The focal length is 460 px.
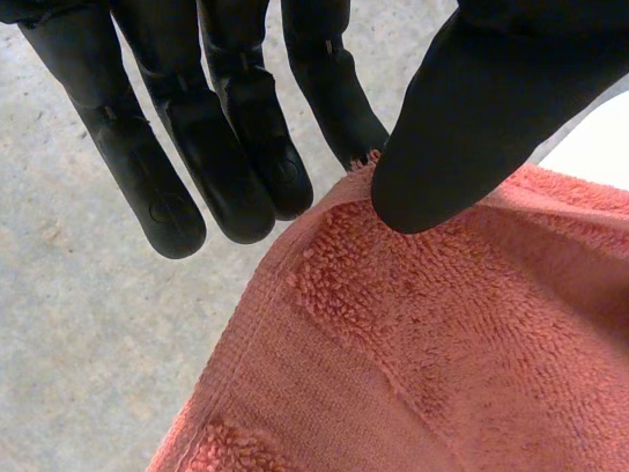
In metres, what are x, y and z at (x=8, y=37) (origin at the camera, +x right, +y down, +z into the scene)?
(-0.413, -0.268, 0.597)

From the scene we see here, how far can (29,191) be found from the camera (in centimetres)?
58.8

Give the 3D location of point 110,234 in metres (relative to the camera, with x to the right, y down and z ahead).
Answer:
(-0.282, -0.002, 0.614)

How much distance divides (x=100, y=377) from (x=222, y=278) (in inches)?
8.33

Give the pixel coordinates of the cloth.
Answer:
(445, 371)

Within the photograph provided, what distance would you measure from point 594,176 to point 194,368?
61.2 cm

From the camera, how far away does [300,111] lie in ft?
2.341

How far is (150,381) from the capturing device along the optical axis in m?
0.612

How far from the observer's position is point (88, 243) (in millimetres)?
605

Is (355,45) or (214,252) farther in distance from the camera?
(355,45)

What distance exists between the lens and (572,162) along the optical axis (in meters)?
0.732

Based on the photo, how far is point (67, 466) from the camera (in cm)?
57.2

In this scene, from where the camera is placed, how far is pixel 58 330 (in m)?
0.584

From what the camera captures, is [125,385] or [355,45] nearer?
[125,385]

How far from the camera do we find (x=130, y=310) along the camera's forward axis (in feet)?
2.009

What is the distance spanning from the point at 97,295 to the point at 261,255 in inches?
9.23

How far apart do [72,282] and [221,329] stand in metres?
0.211

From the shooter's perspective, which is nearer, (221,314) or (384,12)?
(221,314)
